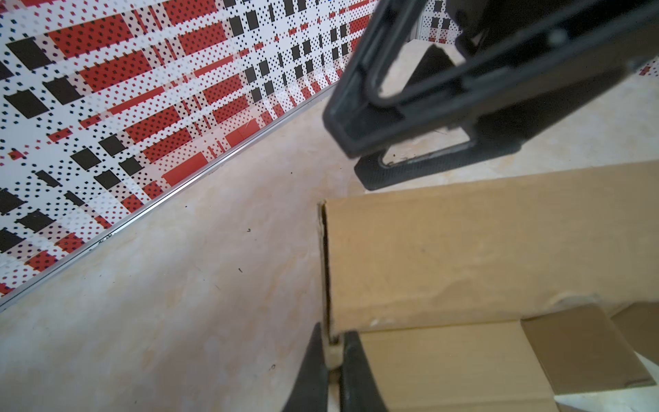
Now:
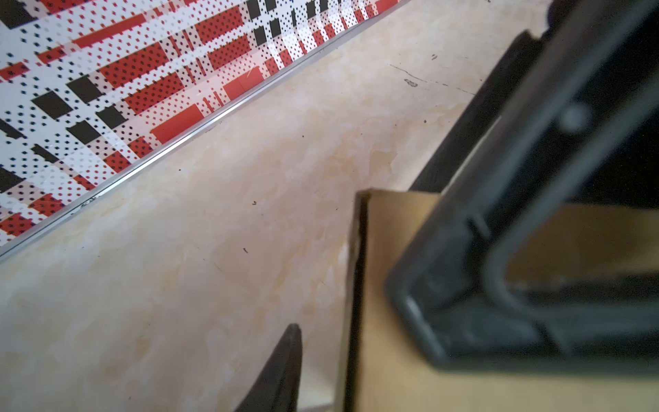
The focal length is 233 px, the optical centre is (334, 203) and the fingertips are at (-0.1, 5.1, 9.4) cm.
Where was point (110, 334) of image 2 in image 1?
[120, 348]
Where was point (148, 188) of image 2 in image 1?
[158, 223]
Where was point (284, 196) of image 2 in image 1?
[274, 222]
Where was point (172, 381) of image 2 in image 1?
[173, 384]
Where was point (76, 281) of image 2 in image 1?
[93, 304]
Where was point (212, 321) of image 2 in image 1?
[210, 331]
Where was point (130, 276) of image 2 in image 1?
[140, 298]
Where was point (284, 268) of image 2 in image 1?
[273, 283]
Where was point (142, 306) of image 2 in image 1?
[150, 322]
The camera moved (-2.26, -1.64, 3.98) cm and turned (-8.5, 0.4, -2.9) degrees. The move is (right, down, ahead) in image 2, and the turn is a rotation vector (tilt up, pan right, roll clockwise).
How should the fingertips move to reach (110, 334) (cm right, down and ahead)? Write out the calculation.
Match in image 1: (120, 348)
Lens distortion: small
Corrected for the turn = (120, 348) rotated by (8.5, -0.4, 2.9) degrees = (127, 295)
Shift in y = 295 − 334 = -39 px
Pixels from centre = 295 − 203 = 92 px
Depth = (focal length × move down − pixels from centre × move ahead) ÷ shift = (233 × (-1.64) − 92 × 3.98) ÷ (-39) = (-382.12 − 366.16) ÷ (-39) = -748.28 ÷ (-39) = 19.2 cm
Right of the camera ≈ -18.6 cm
Down from the camera ≈ 10.2 cm
Offset = (right, down, depth) − fingertips = (-18.6, 10.2, 19.2) − (-0.1, 5.1, 9.4) = (-18.5, 5.1, 9.8) cm
Between the fingers? no
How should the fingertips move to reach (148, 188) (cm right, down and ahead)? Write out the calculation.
Match in image 1: (158, 223)
Lens distortion: small
Corrected for the turn = (158, 223) rotated by (8.5, -0.4, 2.9) degrees = (155, 179)
Shift in y = 179 − 188 = -9 px, too small to triangulate
Depth ≈ 25.6 cm
Right of the camera ≈ -20.6 cm
Down from the camera ≈ -1.6 cm
Offset = (right, down, depth) − fingertips = (-20.6, -1.6, 25.6) − (-0.1, 5.1, 9.4) = (-20.5, -6.7, 16.2) cm
Between the fingers? no
